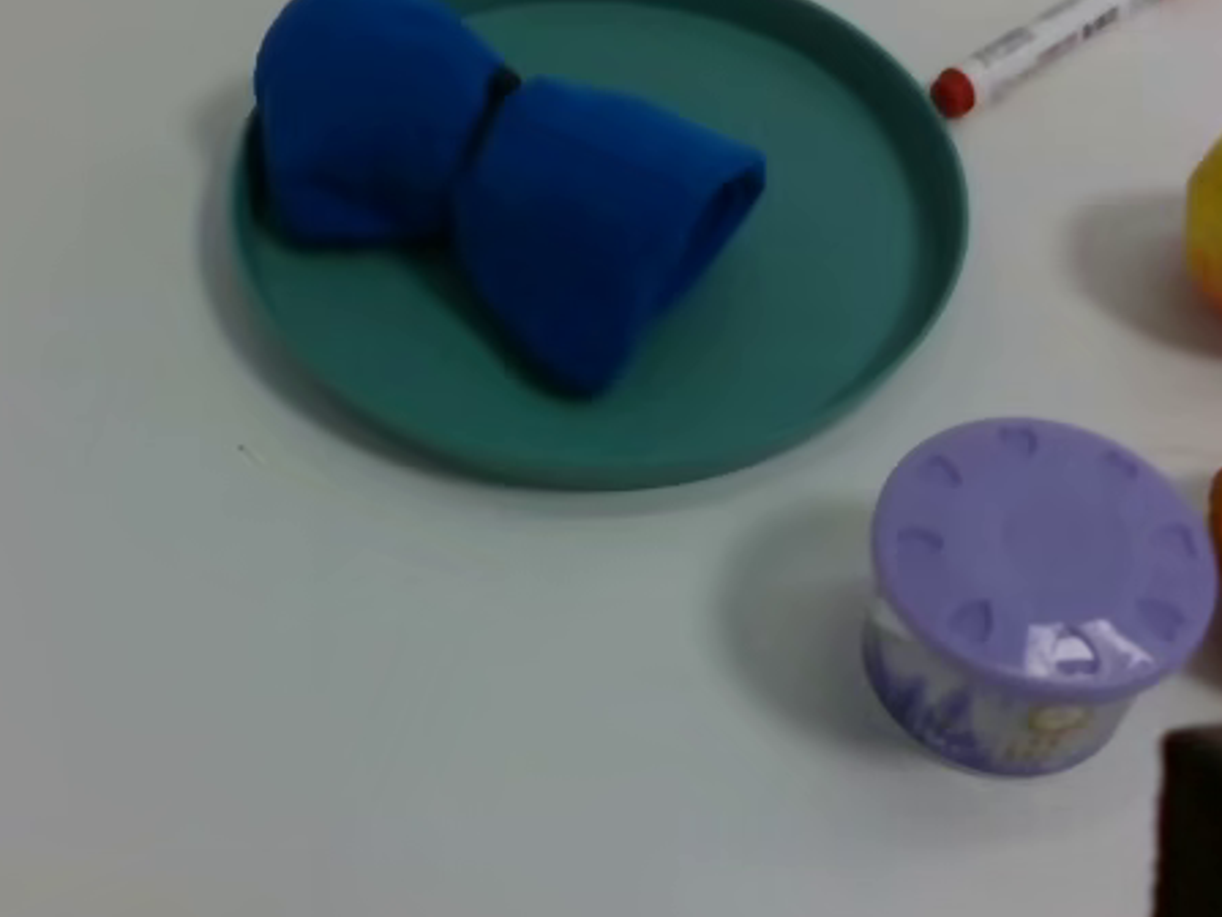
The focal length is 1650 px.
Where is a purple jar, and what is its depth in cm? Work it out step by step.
Position in the image: (1037, 590)
Edge pixels: (890, 716), (1145, 461)
Apparent size = sqrt((1145 - 890)^2 + (716 - 461)^2) = 361 px
Actual size: about 8.6 cm
Depth = focal length * actual size / apparent size = 1650 * 8.6 / 361 = 39.3 cm
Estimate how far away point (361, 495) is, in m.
0.451
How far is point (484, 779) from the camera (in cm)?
39.7
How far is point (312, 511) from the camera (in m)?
0.447
